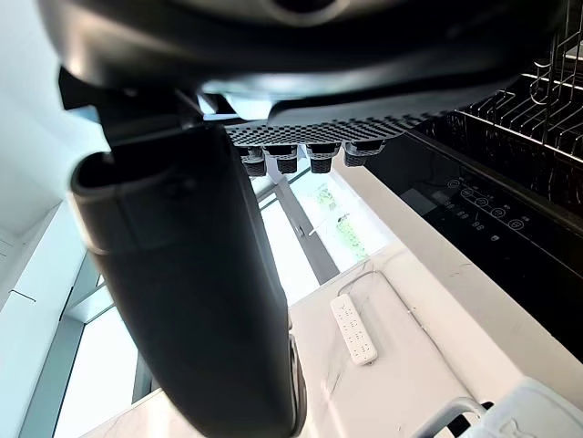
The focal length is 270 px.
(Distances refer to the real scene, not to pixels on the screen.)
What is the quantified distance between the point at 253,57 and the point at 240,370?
6.1cm

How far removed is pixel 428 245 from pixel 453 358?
0.53m

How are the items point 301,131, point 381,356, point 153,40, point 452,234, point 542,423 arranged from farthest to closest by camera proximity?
1. point 381,356
2. point 452,234
3. point 542,423
4. point 301,131
5. point 153,40

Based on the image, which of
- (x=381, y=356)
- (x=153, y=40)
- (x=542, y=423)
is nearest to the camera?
(x=153, y=40)

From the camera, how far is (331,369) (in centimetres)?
85.6

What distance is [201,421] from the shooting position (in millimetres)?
66

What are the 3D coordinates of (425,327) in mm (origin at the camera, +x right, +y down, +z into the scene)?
(368, 296, 783)

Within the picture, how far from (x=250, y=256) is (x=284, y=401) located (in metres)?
0.04

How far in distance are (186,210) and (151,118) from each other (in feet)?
0.05

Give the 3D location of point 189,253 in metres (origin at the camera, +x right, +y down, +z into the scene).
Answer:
(-0.019, 0.005, 0.049)

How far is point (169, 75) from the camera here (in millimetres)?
43

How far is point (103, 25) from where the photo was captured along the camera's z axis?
3.8 cm

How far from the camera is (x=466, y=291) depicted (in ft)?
0.93

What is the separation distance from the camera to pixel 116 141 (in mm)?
46

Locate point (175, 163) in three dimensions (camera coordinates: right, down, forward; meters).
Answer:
(-0.020, -0.010, 0.046)

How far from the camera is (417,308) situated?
801 millimetres

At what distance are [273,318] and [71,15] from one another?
2.50 inches

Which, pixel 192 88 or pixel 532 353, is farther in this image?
pixel 532 353

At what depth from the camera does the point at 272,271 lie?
0.07 meters

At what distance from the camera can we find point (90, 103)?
0.04m

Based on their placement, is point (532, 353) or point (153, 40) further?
point (532, 353)

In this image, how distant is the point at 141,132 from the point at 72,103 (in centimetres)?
1.2

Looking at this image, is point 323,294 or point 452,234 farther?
point 323,294
